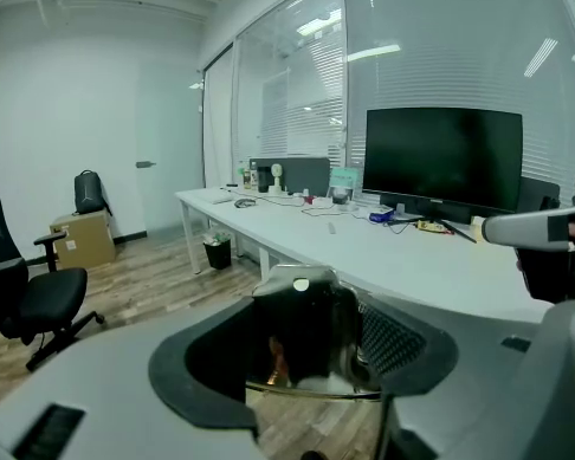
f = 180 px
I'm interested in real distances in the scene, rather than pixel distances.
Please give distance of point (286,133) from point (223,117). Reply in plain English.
43.3 inches or so.
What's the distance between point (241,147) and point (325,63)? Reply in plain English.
41.5 inches or so.
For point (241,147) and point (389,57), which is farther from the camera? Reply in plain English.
Point (241,147) is farther.
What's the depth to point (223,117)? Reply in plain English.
It's about 69.0 inches away.
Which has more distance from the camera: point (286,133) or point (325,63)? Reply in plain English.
That's point (286,133).
